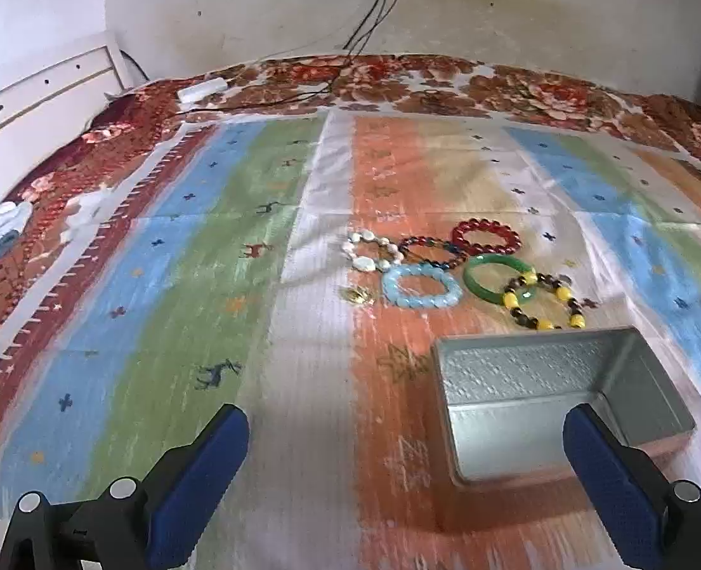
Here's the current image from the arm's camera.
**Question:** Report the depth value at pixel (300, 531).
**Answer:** Approximately 0.184 m.

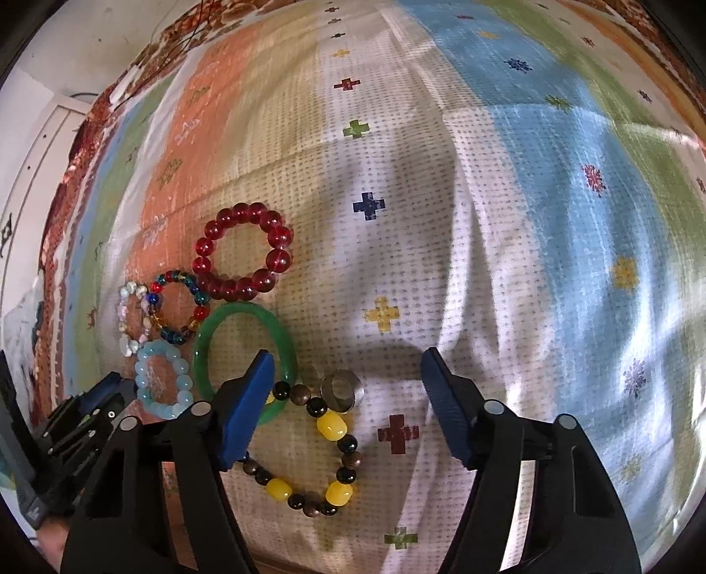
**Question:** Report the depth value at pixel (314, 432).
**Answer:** Approximately 0.122 m.

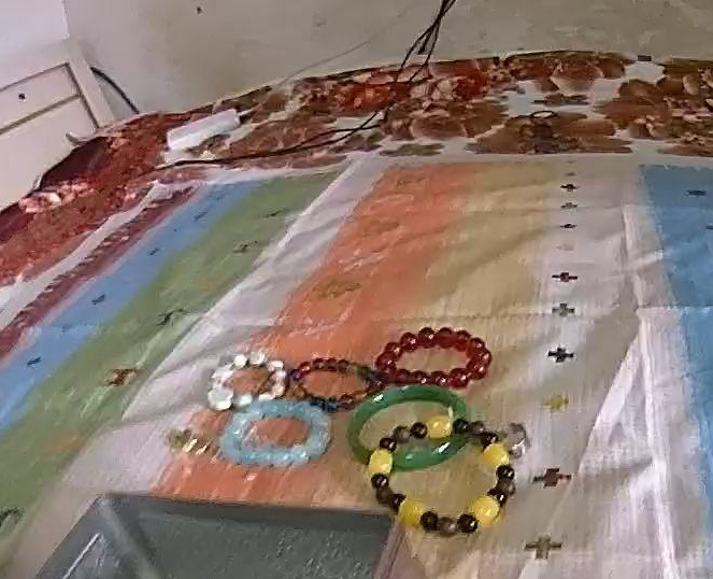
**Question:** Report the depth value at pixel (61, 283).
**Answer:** Approximately 0.746 m.

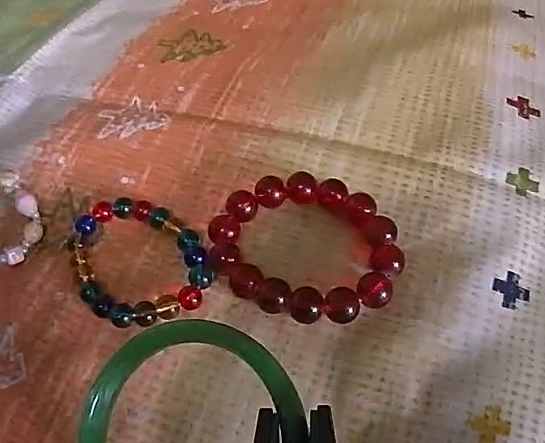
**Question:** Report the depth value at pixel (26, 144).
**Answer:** Approximately 0.244 m.

